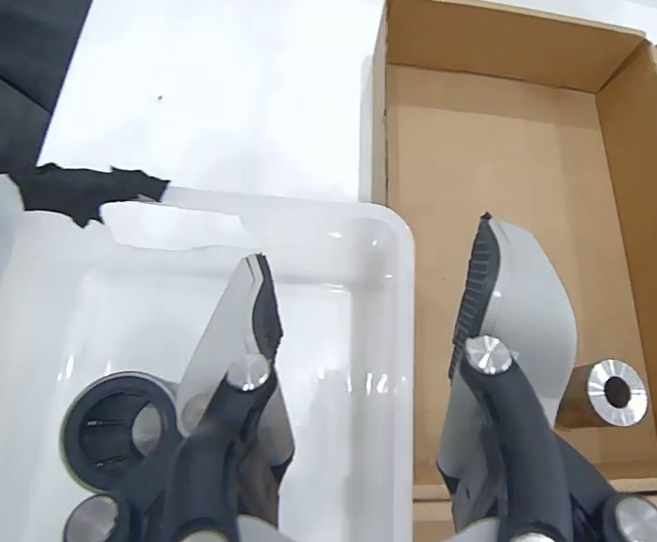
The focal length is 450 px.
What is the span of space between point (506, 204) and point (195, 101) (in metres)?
0.248

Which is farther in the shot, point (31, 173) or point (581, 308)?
point (581, 308)

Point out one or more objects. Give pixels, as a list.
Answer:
- black ring (117,431)
- clear tray (311,217)

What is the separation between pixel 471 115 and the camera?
0.355 metres

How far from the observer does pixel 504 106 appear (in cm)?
36.0

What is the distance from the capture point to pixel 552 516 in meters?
0.061

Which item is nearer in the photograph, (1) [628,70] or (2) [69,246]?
(2) [69,246]

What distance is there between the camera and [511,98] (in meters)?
0.362

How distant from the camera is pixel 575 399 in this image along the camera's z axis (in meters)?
0.258

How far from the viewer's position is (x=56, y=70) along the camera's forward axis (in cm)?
51.2

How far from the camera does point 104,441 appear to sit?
222 mm

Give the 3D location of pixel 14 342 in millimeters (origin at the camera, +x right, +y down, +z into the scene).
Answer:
(-184, 42, 285)

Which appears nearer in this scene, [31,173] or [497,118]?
[31,173]

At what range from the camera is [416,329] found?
0.987 ft

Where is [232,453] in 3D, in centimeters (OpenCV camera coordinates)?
(-1.6, 3.0, 7.8)

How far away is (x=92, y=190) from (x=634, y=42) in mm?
389

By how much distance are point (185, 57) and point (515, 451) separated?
0.377 meters

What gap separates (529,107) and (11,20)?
52.7cm
